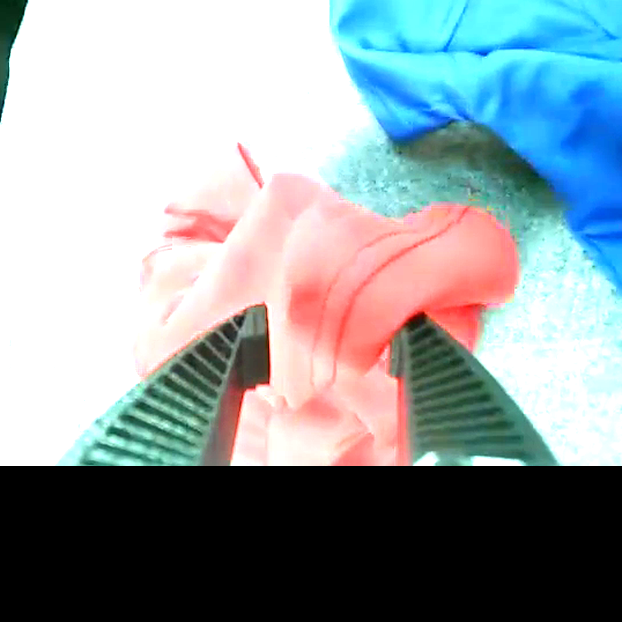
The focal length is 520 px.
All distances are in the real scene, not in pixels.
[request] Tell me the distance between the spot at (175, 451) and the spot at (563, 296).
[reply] 0.233 meters or so.
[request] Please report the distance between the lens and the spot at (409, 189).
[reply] 0.287 meters from the camera.
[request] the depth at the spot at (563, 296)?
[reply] That's 0.264 meters.
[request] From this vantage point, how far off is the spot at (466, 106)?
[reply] About 0.247 meters from the camera.
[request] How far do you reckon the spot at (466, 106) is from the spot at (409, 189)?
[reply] Just about 0.057 meters.
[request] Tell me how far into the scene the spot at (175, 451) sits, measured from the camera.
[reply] 0.084 meters or so.
